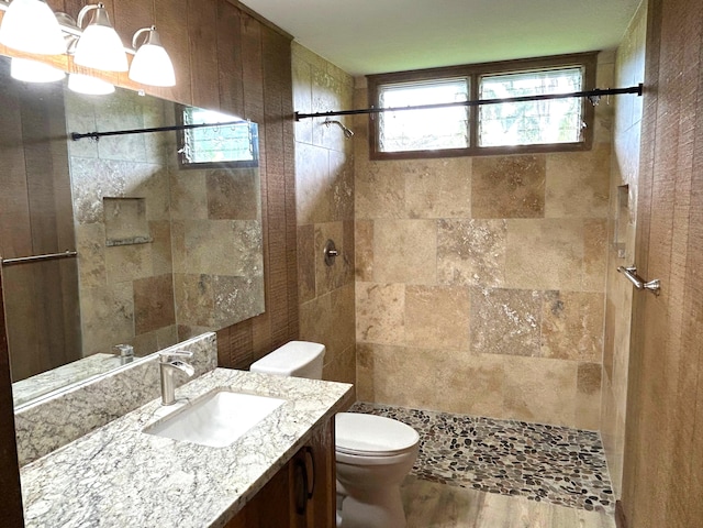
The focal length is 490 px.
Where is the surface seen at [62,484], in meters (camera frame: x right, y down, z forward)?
(-0.68, 0.52, 1.15)

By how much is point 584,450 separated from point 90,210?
293 centimetres

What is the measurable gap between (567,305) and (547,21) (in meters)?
1.69

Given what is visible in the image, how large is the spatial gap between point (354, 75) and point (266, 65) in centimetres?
113

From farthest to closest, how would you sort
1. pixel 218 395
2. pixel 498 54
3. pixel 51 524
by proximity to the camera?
pixel 498 54, pixel 218 395, pixel 51 524

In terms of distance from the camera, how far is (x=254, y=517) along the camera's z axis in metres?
1.28

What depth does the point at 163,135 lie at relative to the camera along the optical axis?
1761mm

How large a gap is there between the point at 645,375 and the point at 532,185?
1.60m

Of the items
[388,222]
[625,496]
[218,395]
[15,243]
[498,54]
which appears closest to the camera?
[15,243]

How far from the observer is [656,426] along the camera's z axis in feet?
5.29

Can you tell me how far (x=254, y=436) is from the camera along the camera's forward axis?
1376 mm

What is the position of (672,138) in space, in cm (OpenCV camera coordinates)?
(100, -39, 152)

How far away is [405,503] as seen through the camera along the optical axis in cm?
246

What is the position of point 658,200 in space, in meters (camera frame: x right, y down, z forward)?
(1.05, -0.22, 1.68)

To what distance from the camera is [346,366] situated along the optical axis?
3.48 metres

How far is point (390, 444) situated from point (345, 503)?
0.40m

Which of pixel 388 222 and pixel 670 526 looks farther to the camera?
pixel 388 222

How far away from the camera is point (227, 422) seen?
1.73m

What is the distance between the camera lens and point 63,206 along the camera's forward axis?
4.57ft

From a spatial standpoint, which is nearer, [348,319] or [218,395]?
[218,395]

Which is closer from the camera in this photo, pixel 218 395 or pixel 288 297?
pixel 218 395

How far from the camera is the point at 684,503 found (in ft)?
4.23

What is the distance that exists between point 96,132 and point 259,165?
2.95ft
